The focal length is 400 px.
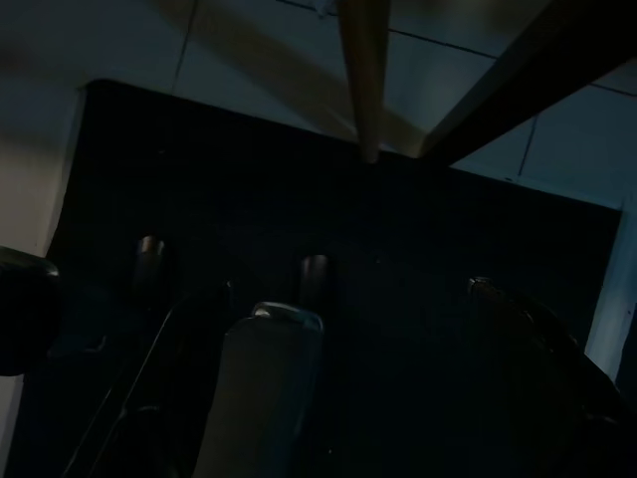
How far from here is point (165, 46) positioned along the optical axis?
657 mm

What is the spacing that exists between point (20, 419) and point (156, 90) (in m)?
0.609

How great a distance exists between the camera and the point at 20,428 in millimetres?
683

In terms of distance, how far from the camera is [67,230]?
673 mm

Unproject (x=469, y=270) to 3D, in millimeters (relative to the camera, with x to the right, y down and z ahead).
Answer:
(243, 56, 643)

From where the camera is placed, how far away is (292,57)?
0.642m

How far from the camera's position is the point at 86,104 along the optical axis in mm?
666

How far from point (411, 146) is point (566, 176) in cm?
25.3

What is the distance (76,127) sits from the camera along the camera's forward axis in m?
0.668

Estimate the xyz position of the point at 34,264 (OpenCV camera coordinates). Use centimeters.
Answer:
(-27.4, 2.8, 38.2)

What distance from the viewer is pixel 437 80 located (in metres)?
0.631

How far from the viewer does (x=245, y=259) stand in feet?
2.157

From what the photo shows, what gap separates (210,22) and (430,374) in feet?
2.235

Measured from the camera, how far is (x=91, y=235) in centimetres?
67.0

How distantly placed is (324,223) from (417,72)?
0.926 feet

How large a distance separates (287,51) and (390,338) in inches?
19.48

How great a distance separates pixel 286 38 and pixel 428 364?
1.899ft

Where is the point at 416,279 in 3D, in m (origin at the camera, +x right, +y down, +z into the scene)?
(0.159, 0.071, 0.646)
